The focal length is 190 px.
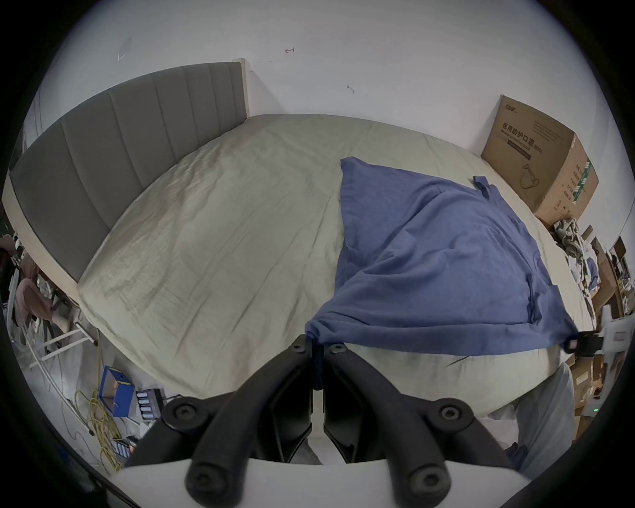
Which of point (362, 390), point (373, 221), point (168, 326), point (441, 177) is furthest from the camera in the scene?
point (441, 177)

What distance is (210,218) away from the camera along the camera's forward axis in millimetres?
290

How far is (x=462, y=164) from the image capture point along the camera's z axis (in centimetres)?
57.3

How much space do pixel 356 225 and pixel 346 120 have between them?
2.595ft

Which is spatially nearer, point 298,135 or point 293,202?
point 293,202

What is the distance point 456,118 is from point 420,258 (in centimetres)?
113.5

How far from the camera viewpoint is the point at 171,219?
0.288m

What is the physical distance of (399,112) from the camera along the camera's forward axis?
2.542 ft

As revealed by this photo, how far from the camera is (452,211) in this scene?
32.4 cm

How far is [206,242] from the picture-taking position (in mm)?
256

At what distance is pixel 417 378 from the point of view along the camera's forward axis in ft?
0.510

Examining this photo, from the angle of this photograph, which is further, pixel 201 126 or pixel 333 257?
pixel 201 126

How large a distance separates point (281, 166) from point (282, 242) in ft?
0.780

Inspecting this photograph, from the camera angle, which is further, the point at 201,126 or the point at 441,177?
the point at 201,126

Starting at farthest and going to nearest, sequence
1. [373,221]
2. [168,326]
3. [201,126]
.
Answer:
[201,126] > [373,221] > [168,326]

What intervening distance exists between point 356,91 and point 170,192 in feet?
3.232

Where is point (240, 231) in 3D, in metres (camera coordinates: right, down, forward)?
(-0.119, -0.036, 0.271)

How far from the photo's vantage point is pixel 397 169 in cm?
42.6

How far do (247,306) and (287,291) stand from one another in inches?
1.98

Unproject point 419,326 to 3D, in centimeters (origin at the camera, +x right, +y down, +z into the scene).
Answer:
(11.1, 7.9, 17.7)

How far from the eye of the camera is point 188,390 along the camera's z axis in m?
0.132

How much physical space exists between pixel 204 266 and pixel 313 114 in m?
1.000

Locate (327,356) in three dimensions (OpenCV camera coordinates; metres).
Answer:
(0.004, 0.048, 0.080)
